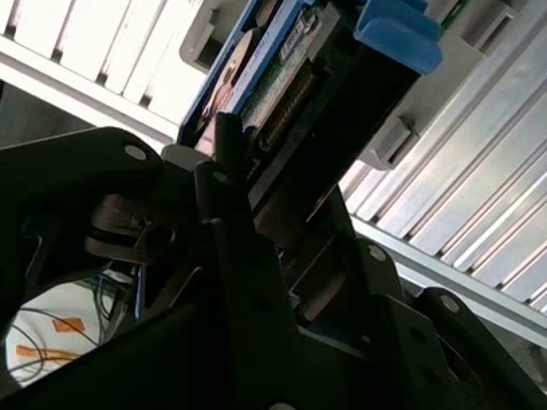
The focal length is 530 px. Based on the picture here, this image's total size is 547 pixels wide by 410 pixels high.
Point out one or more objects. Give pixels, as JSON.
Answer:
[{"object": "disk", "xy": [291, 67]}]

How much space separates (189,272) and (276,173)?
0.132ft

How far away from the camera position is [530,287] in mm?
557

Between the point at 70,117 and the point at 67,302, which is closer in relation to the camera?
the point at 70,117

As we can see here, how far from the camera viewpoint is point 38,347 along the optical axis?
5.057 feet

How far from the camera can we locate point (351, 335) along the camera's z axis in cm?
10.9

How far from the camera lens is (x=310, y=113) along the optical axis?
0.126 meters

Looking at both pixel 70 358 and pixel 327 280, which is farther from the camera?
pixel 70 358

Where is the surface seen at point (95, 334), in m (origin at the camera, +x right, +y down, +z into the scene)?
(-0.522, 0.380, 1.515)

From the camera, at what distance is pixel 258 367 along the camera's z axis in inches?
2.88

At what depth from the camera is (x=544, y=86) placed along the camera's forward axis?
44.7cm

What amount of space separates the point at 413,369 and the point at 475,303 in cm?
51.8

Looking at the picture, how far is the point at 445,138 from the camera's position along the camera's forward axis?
0.468 m

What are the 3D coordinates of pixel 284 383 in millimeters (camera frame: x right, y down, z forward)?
(1, 25, 73)

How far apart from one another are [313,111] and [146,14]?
1.070 ft

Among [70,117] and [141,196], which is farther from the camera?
[70,117]

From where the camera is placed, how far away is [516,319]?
58.1 cm

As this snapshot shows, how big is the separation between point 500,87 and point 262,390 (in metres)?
0.436
